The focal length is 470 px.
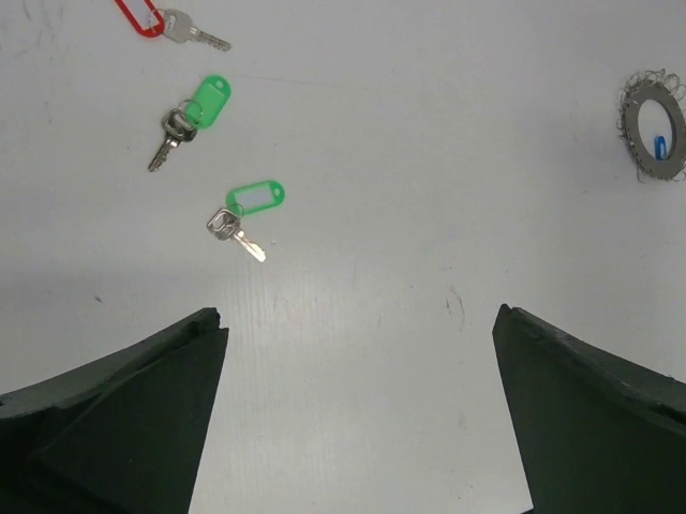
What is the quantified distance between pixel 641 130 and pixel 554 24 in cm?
19.1

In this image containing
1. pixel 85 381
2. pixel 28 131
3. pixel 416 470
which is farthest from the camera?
pixel 416 470

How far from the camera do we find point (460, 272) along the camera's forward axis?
0.467m

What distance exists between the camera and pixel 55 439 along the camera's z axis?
69 mm

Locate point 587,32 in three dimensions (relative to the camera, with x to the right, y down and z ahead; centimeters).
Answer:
(30.9, -28.3, 56.7)

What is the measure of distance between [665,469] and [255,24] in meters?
0.421

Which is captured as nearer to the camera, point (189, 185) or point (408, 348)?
point (189, 185)

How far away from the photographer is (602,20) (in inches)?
22.80

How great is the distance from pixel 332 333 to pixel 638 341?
16.67 inches

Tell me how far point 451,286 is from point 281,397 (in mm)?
196

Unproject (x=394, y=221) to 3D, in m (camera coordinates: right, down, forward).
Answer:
(0.050, -0.034, 0.439)

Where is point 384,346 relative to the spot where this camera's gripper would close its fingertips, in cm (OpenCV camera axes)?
(3.1, 6.2, 27.8)

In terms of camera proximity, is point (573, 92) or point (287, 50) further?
point (573, 92)

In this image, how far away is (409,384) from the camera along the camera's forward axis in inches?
17.17

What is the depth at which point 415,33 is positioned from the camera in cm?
46.1

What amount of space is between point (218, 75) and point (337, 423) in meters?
0.307

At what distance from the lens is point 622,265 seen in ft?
1.860

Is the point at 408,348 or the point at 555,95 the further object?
the point at 555,95

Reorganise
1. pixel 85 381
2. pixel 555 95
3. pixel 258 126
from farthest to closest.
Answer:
pixel 555 95, pixel 258 126, pixel 85 381

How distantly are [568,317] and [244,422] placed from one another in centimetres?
37.7

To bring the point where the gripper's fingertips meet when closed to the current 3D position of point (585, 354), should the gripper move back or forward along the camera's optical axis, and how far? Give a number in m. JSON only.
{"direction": "back", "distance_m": 0.052}

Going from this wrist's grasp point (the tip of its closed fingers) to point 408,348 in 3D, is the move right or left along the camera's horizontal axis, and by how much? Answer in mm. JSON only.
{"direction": "right", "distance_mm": 56}

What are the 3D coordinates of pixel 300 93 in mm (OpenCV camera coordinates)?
(-36, -142, 410)

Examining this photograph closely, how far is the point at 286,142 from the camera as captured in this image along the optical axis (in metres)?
0.402

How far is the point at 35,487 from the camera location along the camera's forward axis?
0.214 feet

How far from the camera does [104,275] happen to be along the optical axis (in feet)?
1.124

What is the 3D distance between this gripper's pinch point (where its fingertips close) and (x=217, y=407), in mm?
261
